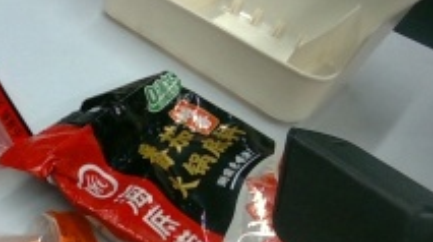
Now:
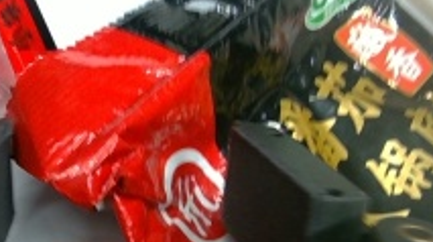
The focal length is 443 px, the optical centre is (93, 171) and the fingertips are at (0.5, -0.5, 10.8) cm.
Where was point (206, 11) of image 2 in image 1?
[97, 111]
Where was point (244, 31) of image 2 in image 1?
[112, 116]
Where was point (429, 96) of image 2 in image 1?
[215, 133]
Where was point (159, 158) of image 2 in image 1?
[74, 166]
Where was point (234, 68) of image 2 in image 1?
[110, 131]
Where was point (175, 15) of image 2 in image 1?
[84, 114]
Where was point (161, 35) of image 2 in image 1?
[75, 123]
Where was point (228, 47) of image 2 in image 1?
[104, 123]
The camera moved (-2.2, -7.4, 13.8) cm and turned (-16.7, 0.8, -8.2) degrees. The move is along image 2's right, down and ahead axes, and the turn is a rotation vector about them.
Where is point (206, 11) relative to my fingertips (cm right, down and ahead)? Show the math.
Match in image 1: (97, 111)
Lens distortion: small
With the camera's turn undone = (97, 111) rotated by (16.7, -0.8, 8.2) degrees = (110, -29)
Disparity in x = 110 - 206 = -96 px
Pixels from centre = 110 - 93 = 17 px
Depth = (focal length * move right - pixels from centre * move ahead) / disparity = (443 * (-2.2) - 17 * 13.8) / (-96) = (-974.6 - 234.6) / (-96) = -1209.2 / (-96) = 12.6 cm
Right of the camera = (x - centre x) * depth / focal length = (206 - 93) * 12.6 / 443 = 3.2 cm
Down from the camera = (y - centre y) * depth / focal length = (11 - 171) * 12.6 / 443 = -4.6 cm
From the fingertips = (right, down, depth) - fingertips = (3.2, -4.6, 12.6) - (0.5, -0.5, 10.8) = (2.7, -4.1, 1.8) cm
Between the fingers? no
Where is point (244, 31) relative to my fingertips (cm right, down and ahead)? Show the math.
Match in image 1: (112, 116)
Lens distortion: small
With the camera's turn undone = (112, 116) rotated by (16.7, -0.8, 8.2) degrees = (125, -20)
Disparity in x = 125 - 244 = -119 px
Pixels from centre = 125 - 93 = 32 px
Depth = (focal length * move right - pixels from centre * move ahead) / disparity = (443 * (-2.2) - 32 * 13.8) / (-119) = (-974.6 - 441.6) / (-119) = -1416.2 / (-119) = 11.9 cm
Right of the camera = (x - centre x) * depth / focal length = (244 - 93) * 11.9 / 443 = 4.1 cm
Down from the camera = (y - centre y) * depth / focal length = (31 - 171) * 11.9 / 443 = -3.8 cm
From the fingertips = (right, down, depth) - fingertips = (4.1, -3.8, 11.9) - (0.5, -0.5, 10.8) = (3.6, -3.3, 1.1) cm
Between the fingers? no
